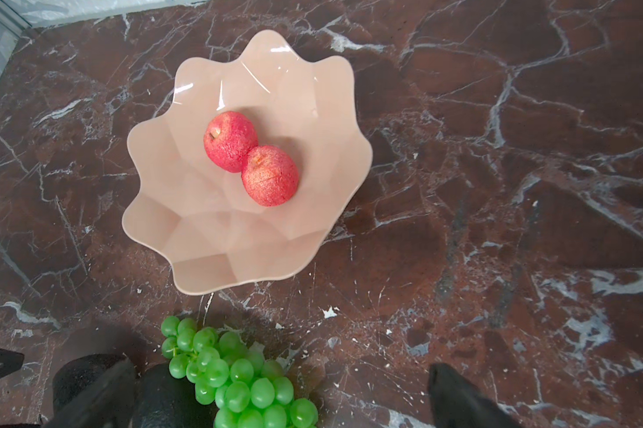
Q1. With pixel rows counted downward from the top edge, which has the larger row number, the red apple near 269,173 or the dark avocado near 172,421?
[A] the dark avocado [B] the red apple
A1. [A] the dark avocado

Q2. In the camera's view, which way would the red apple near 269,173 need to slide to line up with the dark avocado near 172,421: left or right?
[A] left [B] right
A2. [A] left

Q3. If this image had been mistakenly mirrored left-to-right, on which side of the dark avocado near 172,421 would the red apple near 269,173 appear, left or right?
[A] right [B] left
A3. [B] left

